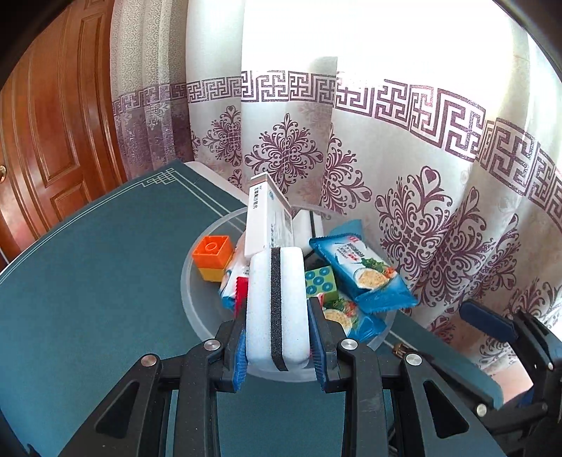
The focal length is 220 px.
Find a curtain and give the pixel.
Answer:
[403, 147]

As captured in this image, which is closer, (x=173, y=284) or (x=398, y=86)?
(x=398, y=86)

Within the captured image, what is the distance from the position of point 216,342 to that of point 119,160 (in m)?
0.99

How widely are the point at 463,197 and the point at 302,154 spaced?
0.27 meters

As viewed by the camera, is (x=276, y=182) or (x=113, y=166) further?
(x=113, y=166)

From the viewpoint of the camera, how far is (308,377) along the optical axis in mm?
139

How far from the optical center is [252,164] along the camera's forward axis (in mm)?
322

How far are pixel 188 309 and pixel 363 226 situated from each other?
0.752 feet

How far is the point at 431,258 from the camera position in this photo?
0.18m

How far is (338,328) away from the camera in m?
0.09

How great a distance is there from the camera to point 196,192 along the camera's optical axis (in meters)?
0.37

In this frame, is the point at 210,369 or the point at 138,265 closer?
the point at 210,369

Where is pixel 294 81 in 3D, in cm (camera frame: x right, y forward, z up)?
(1.7, 25.3, 24.6)

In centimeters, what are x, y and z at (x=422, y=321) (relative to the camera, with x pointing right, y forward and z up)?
(16.6, 20.7, -8.8)

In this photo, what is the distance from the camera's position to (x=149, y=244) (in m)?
0.27

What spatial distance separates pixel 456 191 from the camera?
133mm

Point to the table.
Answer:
(88, 299)

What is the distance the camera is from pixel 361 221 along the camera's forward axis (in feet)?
0.85

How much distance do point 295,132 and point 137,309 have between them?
0.34 metres
